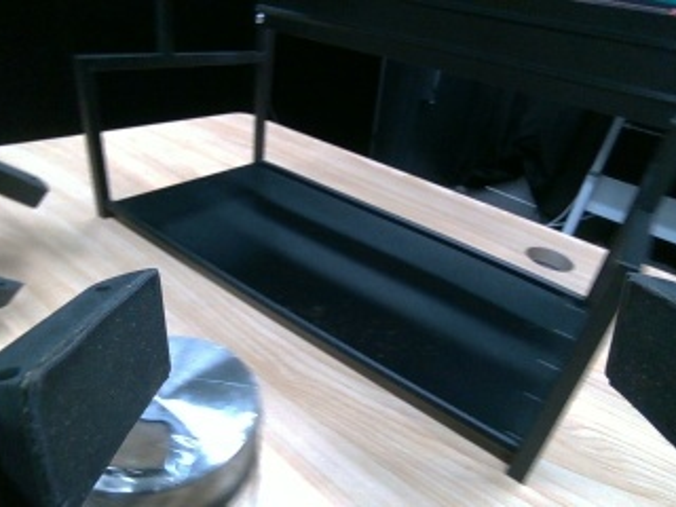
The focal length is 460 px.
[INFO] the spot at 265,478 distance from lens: 24.0 cm
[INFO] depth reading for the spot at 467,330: 36.5 cm
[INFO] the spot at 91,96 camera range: 40.4 cm
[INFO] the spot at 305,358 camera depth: 32.1 cm
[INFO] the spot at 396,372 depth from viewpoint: 31.3 cm
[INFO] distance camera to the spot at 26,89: 104.6 cm
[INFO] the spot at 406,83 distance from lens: 179.7 cm
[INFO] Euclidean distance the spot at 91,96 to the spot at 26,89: 84.1 cm
